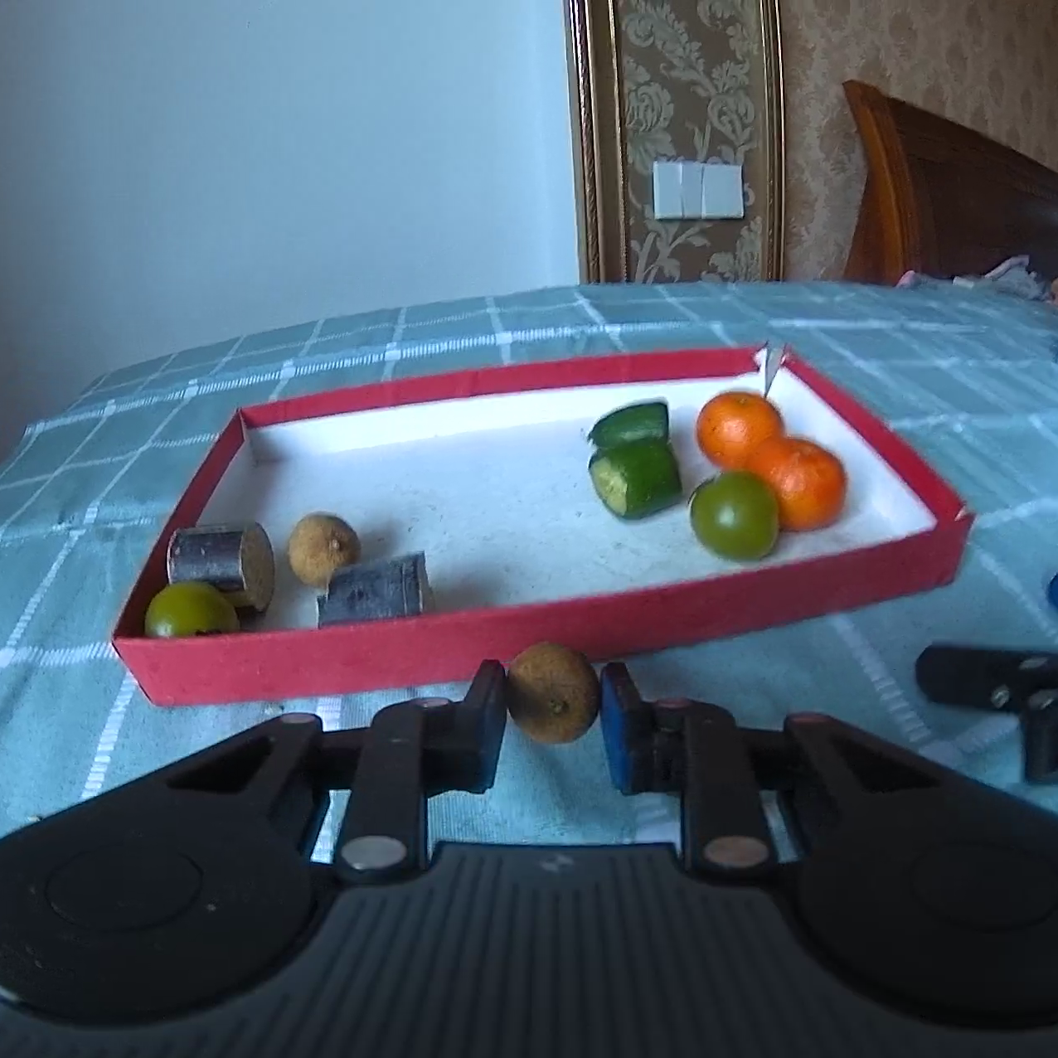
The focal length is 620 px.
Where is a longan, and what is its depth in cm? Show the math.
Position in the image: (553, 692)
Opposite edges: (553, 644), (553, 744)
Apparent size = 744 - 644 = 100 px
True size ≈ 2.5 cm
Depth = focal length · true size / apparent size = 620 · 2.5 / 100 = 15.5 cm
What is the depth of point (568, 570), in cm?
23.8
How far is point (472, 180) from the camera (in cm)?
77.7
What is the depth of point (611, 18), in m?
0.645
